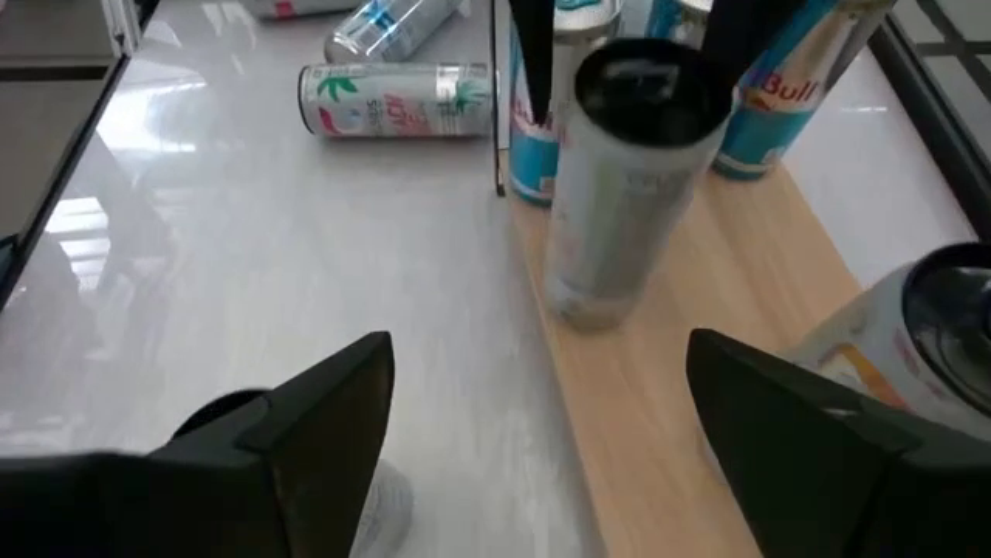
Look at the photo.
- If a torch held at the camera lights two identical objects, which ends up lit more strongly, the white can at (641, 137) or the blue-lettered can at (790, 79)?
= the white can
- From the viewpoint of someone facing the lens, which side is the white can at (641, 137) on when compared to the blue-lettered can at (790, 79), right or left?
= right
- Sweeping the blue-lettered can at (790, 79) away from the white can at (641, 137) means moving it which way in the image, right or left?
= right
